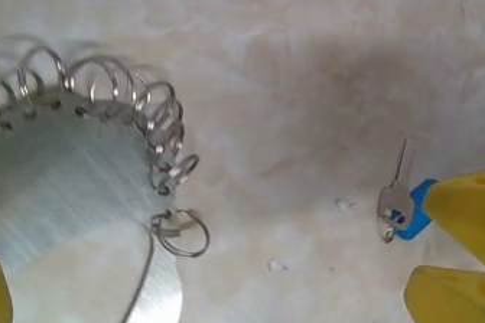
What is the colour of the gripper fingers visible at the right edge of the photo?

Yellow

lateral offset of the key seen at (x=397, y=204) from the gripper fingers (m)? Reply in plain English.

Looks like 0.064 m right.

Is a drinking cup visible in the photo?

No

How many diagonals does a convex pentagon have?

A convex pentagon has five diagonals.

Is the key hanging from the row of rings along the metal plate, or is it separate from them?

The key is separate from the row of rings.

